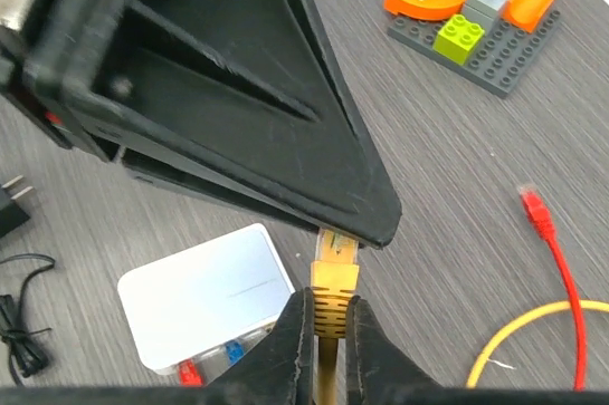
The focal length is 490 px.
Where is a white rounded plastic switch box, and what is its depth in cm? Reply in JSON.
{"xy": [202, 296], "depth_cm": 31.3}
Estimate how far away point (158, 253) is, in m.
0.347
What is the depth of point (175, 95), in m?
0.109
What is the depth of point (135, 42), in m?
0.105
